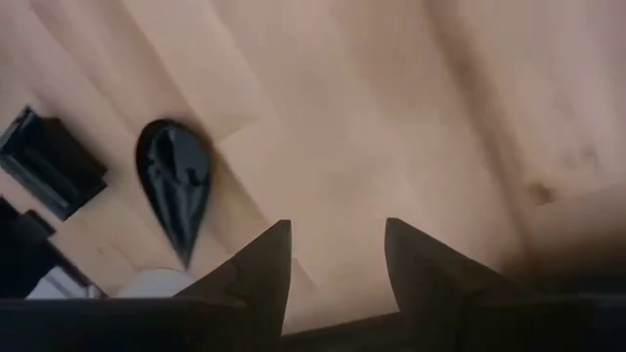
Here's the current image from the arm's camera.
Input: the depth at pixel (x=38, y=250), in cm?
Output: 25.4
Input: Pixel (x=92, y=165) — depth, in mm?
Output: 202
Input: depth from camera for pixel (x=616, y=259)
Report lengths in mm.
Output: 169
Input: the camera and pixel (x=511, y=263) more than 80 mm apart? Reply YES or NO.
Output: YES.
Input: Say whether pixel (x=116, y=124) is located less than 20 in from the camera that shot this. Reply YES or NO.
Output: YES.
